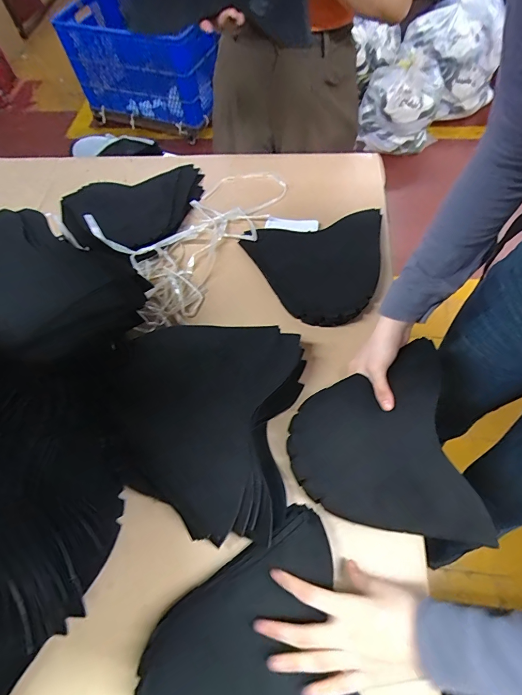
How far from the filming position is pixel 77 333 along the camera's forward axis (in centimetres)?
45.9

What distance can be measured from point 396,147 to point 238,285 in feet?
5.302

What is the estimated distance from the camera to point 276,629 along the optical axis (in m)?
0.350

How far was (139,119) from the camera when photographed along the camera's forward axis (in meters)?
2.079

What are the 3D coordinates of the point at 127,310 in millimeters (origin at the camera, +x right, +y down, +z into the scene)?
(-191, -53, 513)

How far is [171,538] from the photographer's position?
0.463 metres

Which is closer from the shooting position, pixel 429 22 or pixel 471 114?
pixel 429 22

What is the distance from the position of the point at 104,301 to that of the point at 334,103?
60.2 centimetres

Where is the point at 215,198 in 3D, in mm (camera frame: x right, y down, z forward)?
(-93, -305, 735)

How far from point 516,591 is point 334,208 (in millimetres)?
1138

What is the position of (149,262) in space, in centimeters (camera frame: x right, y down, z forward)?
(-20.5, -15.7, 65.8)

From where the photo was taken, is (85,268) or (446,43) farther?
(446,43)

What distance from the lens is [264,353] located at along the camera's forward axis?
1.709ft

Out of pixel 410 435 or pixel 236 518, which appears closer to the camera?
pixel 236 518

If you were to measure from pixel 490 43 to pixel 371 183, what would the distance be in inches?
65.32

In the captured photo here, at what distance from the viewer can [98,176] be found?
80.7cm

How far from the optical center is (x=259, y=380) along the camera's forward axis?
495mm

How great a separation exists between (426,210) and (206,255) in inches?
70.32

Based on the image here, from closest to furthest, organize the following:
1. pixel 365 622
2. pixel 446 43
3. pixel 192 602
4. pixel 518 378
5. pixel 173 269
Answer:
1. pixel 365 622
2. pixel 192 602
3. pixel 518 378
4. pixel 173 269
5. pixel 446 43

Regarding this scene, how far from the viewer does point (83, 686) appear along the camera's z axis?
399 millimetres

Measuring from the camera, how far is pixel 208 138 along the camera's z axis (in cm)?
209.9

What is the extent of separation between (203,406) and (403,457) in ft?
0.870

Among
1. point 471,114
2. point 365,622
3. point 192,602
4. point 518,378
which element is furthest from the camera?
point 471,114
